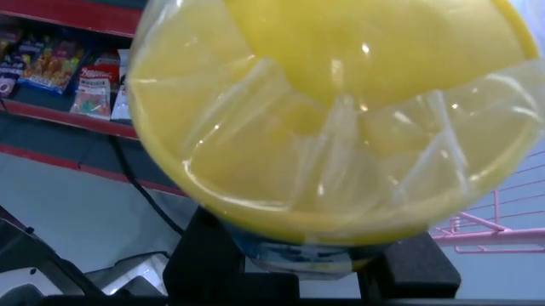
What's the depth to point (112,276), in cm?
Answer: ~86.0 cm
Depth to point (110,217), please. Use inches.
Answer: ~46.0 in
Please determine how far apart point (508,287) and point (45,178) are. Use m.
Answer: ~1.975 m
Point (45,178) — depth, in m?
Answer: ~1.243 m
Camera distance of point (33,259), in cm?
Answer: ~41.5 cm
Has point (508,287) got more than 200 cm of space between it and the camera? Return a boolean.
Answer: false
